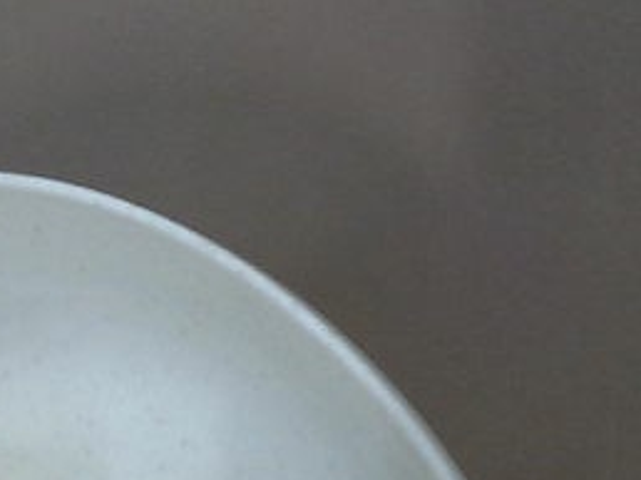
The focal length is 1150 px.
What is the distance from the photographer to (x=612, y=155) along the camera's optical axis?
0.722ft

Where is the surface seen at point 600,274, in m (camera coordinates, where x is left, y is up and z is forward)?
(-0.054, -0.007, 0.218)

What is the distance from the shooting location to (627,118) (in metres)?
0.220

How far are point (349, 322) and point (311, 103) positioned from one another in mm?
48

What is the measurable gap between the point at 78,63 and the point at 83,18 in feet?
0.034

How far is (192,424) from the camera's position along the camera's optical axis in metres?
0.201

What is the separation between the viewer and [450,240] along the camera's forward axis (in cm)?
23.2

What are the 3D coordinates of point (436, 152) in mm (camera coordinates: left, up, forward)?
(-24, 18, 236)

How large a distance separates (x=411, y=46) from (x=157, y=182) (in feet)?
0.213

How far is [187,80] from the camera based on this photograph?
0.263 m

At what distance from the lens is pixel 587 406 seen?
214 millimetres

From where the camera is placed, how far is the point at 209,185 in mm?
257

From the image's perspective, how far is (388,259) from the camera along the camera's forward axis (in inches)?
9.32

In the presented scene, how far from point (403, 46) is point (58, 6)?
8.7cm

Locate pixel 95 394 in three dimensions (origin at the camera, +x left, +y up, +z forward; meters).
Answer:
(0.039, -0.027, 0.208)

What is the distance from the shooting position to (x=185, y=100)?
0.262m

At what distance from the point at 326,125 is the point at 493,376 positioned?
65 mm

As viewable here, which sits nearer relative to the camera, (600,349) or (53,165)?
(600,349)

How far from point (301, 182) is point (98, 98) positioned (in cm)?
5.6
